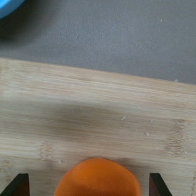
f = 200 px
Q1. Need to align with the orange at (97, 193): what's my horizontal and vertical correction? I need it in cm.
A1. right: 0.6 / down: 0.5

